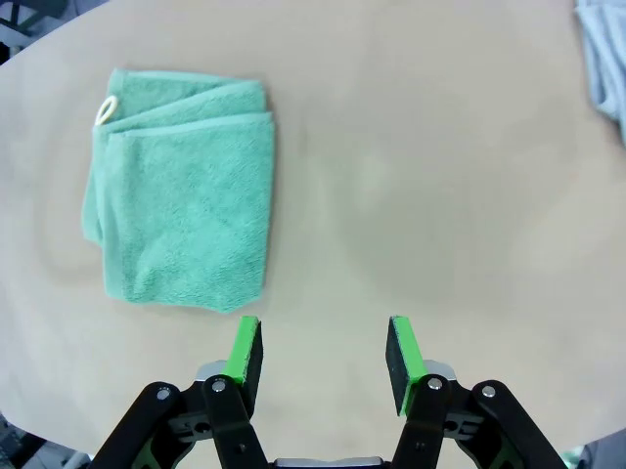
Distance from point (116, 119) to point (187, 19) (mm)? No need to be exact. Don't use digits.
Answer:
One hundred thirteen millimetres
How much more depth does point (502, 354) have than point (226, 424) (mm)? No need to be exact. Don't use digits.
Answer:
Two hundred sixteen millimetres
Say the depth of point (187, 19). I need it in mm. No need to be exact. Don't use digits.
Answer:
Two hundred sixty-five millimetres
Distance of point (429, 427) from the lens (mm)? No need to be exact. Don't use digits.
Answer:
Eighty-one millimetres
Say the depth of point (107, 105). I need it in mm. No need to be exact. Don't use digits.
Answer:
Two hundred seventy-four millimetres
